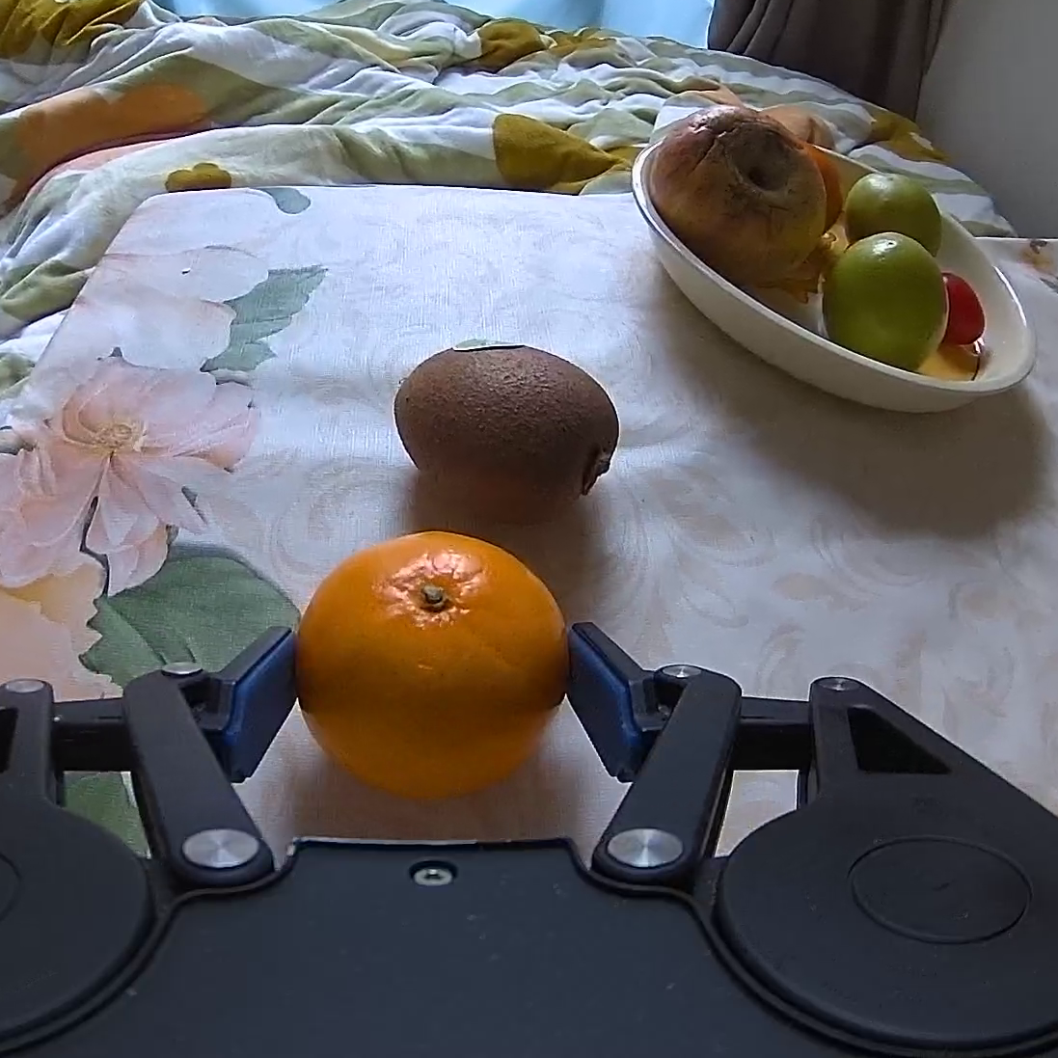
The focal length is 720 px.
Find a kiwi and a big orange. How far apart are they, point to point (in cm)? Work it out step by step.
Kiwi: at (515, 428), depth ≈ 17.9 cm
Big orange: at (429, 641), depth ≈ 12.4 cm
Offset in the image plane ≈ 4.6 cm
Depth offset = 17.9 − 12.4 = 5.5 cm
Distance = √(offset in the image plane² + depth offset²) = √(4.6² + 5.5²) = 7.2 cm
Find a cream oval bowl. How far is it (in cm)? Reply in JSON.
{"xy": [777, 328], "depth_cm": 21.5}
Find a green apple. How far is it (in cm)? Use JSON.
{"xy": [884, 293], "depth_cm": 21.4}
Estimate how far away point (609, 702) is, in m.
0.109
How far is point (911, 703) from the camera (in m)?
0.164
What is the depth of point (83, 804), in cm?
14.6
